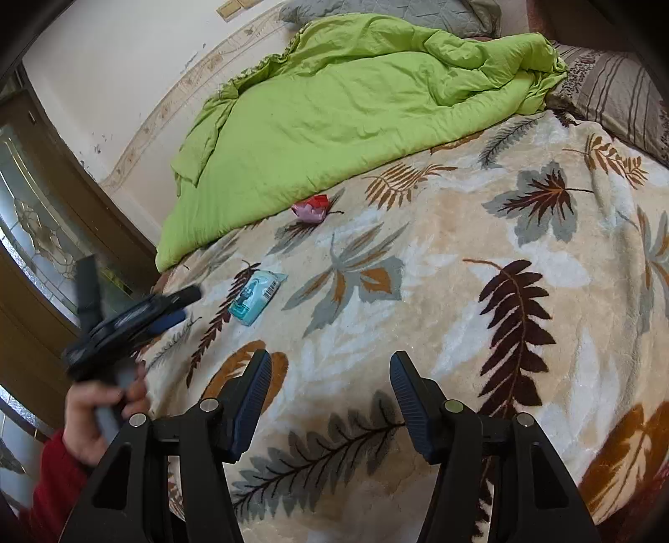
Query: Find the real distance, not the image one, between the surface at (177, 223) and the surface at (131, 179). Give it in cm. A rough figure will do. Answer in JSON.
Result: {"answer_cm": 66}
Query: How far off is the surface at (538, 201) from the surface at (171, 265)? Give it in cm. A rough figure will do. Answer in JSON.
Result: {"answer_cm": 88}
Query: Which one's further back, the surface at (321, 500) or the surface at (221, 112)? Answer in JSON.
Result: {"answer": "surface at (221, 112)"}
